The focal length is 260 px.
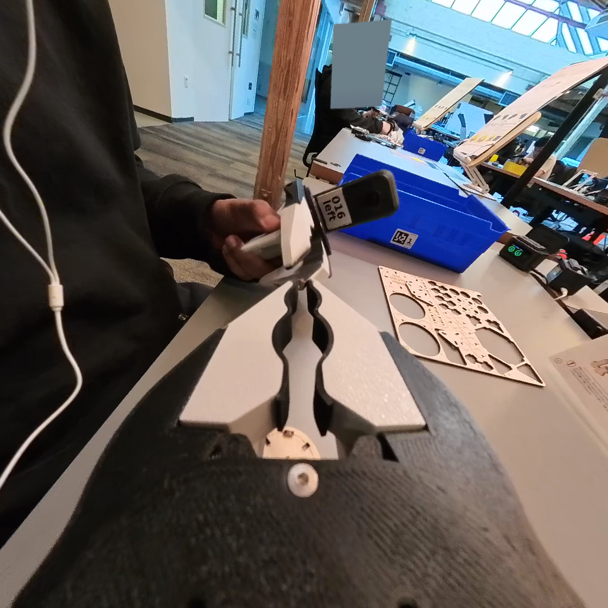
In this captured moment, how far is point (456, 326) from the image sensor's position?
0.347 m

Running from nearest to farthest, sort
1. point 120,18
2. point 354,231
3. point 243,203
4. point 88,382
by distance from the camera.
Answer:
point 88,382 < point 243,203 < point 354,231 < point 120,18

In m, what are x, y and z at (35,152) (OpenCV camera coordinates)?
(-0.167, -0.094, 0.159)

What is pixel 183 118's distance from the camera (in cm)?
357.0

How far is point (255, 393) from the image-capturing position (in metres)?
0.071

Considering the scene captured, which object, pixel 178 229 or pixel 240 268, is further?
pixel 178 229

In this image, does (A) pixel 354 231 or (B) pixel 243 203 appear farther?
(A) pixel 354 231

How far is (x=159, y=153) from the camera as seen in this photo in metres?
2.479

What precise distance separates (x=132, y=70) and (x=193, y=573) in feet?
15.130

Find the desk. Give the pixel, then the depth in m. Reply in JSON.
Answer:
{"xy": [378, 286], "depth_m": 0.377}

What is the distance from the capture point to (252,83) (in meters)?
4.981

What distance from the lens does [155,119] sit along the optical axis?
3365mm

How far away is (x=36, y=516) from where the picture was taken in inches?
5.04

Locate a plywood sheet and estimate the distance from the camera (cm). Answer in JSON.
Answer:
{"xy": [457, 325], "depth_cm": 35.0}

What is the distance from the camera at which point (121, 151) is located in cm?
22.7

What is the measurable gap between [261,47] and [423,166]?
18.599 feet

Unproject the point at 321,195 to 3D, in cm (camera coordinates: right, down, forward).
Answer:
(1.9, -11.9, 28.1)

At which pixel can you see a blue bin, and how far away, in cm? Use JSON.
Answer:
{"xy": [424, 217], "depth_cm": 43.0}

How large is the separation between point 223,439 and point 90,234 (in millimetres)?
224

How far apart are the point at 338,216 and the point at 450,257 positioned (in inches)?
11.62
